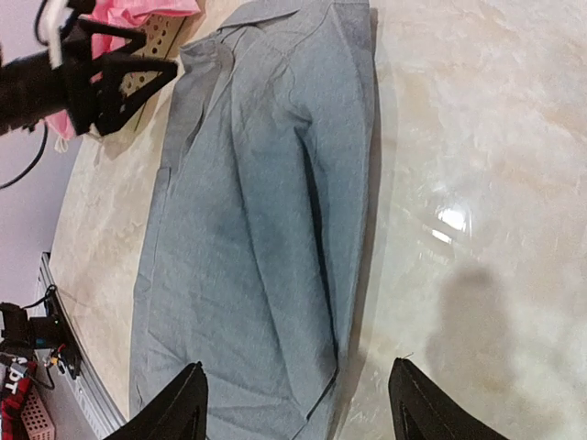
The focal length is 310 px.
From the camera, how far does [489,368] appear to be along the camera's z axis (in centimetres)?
15.4

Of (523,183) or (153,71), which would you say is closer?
(523,183)

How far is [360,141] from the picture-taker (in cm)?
18.7

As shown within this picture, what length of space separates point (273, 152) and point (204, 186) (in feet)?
0.194

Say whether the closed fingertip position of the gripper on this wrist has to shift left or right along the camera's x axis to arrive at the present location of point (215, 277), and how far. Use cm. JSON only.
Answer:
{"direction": "left", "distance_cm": 6.1}

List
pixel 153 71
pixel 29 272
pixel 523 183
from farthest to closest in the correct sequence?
pixel 29 272 → pixel 153 71 → pixel 523 183

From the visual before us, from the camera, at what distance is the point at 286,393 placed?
0.663 ft

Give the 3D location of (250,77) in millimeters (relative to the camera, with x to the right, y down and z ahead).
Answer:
(-36, -114, 234)

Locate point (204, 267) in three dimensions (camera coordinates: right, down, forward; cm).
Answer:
(-6.9, 3.7, 23.1)

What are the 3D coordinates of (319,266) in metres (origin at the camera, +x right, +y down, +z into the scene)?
(0.015, 0.030, 0.193)

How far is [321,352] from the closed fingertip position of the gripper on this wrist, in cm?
9.6

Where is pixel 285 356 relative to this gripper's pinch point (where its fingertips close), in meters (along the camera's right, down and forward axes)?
(-0.008, 0.044, 0.112)

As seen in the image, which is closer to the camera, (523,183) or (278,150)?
(523,183)

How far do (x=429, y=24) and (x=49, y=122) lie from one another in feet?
1.485

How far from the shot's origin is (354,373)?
0.198 metres

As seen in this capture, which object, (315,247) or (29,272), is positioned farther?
(29,272)

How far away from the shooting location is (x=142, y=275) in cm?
32.8

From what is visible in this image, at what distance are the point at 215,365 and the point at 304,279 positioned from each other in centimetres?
11.3

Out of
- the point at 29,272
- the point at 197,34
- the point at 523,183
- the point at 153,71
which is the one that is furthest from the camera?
the point at 29,272

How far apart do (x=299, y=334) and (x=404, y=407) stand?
122mm

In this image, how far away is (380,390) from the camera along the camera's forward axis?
187 mm

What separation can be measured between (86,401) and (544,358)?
625 millimetres

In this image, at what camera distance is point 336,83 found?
0.631 ft

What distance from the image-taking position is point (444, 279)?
179mm

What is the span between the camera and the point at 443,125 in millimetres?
191

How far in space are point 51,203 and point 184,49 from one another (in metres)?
0.476

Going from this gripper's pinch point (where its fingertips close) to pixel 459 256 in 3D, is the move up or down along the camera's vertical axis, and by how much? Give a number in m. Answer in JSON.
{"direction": "up", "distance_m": 0.029}
